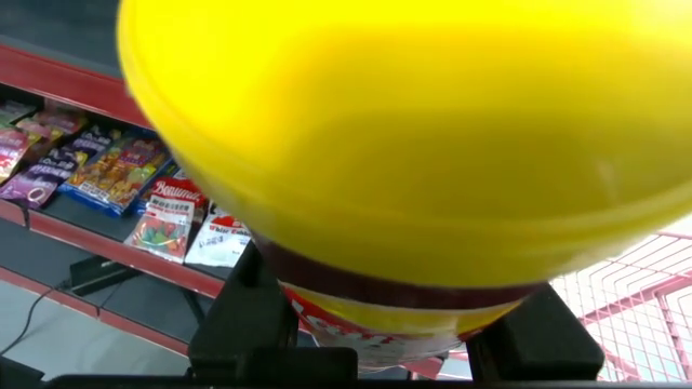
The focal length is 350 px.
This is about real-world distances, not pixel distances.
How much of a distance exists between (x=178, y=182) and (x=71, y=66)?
41.0 cm

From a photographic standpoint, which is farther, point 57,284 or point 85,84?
point 57,284

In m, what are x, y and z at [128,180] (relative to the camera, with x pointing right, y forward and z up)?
(-0.452, 0.765, 0.023)

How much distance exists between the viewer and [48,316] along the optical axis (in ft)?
3.62

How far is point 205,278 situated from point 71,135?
0.52m

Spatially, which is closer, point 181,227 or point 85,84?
point 85,84

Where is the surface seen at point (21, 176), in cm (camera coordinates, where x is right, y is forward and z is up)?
(-68.7, 78.0, 3.2)

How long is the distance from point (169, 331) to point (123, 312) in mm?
147

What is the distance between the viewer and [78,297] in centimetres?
104.1

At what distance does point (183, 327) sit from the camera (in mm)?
1001

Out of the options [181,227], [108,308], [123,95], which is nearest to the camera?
[123,95]

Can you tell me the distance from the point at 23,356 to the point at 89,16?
1109 mm

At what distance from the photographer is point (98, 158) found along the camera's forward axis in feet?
2.62

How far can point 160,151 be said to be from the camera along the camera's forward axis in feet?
2.68

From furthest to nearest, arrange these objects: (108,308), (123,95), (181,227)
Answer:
(108,308)
(181,227)
(123,95)

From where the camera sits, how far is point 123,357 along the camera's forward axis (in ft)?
3.45

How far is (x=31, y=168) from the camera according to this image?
79.7cm

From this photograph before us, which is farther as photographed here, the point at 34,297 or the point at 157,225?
the point at 34,297

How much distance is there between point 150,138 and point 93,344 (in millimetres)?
683

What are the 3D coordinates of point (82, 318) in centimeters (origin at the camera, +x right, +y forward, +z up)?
(-78.7, 110.0, -38.5)

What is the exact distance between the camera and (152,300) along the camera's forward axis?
103.7 cm

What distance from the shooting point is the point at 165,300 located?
1.04 metres

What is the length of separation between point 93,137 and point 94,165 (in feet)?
0.39
